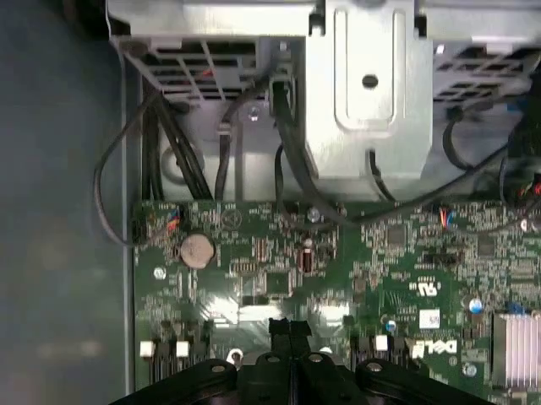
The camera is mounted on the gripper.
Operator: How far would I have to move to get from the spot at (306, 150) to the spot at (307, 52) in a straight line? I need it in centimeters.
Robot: about 3.6 cm
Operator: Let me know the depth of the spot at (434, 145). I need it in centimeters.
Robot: about 22.4 cm
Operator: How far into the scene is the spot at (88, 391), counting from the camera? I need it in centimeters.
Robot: about 15.8 cm
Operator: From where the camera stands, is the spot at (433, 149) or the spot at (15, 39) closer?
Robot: the spot at (15, 39)
